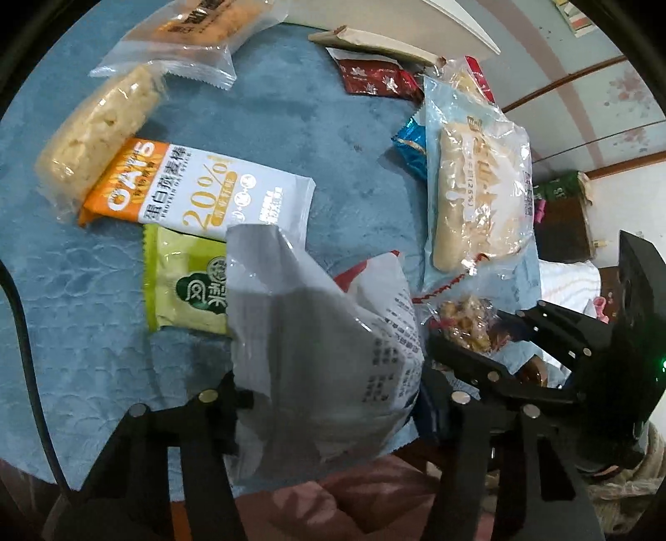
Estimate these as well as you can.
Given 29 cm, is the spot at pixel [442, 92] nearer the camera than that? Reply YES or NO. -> YES.
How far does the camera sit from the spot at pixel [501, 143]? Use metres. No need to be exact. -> I'd estimate 0.16 m.
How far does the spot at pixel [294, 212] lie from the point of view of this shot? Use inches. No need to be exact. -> 5 in, roughly.
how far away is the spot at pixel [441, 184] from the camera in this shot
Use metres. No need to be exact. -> Roughly 0.15 m.
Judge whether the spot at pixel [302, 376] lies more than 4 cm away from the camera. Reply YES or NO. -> YES.
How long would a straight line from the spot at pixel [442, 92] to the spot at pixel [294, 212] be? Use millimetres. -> Looks like 144 mm.
